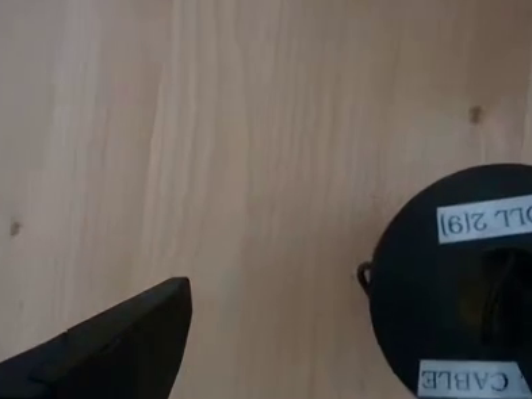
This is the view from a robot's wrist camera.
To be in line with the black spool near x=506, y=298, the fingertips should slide 1.5 in to the right.
